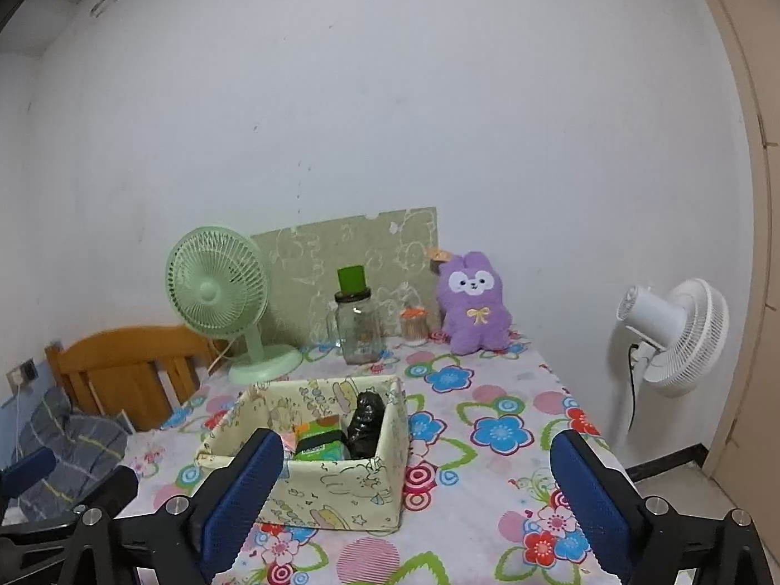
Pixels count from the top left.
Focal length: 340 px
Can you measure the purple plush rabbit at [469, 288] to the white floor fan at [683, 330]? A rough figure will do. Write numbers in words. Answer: forty-nine centimetres
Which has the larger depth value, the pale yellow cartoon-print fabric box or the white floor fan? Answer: the white floor fan
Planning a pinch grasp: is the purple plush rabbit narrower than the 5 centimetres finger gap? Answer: no
